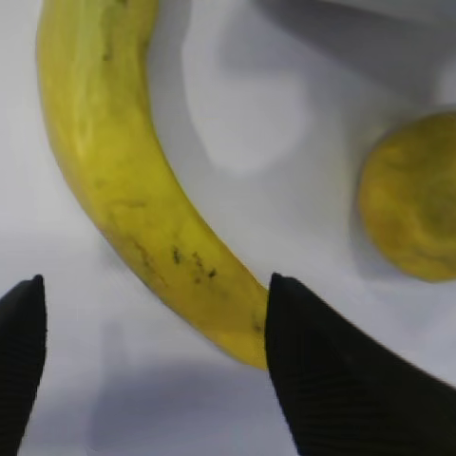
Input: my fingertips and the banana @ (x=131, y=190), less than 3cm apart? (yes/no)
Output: No
